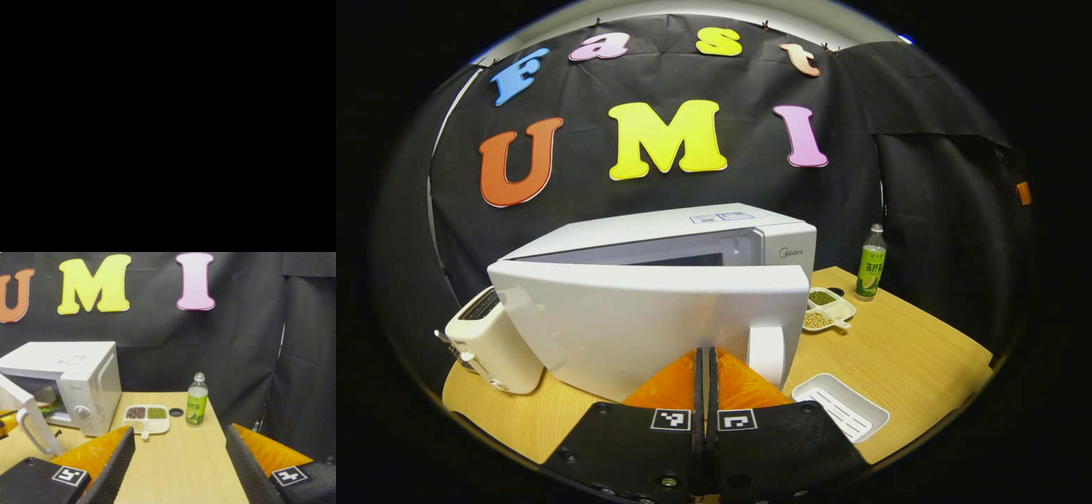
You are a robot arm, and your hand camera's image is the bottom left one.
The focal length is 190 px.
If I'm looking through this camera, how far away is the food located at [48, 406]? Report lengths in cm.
Depth: 56.7 cm.

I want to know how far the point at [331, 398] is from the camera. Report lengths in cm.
Estimated at 51.8 cm.

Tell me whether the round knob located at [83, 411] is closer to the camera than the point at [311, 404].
yes

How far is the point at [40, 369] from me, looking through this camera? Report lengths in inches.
Somewhere near 17.8 in.

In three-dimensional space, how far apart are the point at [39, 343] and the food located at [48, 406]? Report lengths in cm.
About 35.2 cm.

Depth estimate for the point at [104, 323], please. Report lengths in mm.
It's 788 mm away.

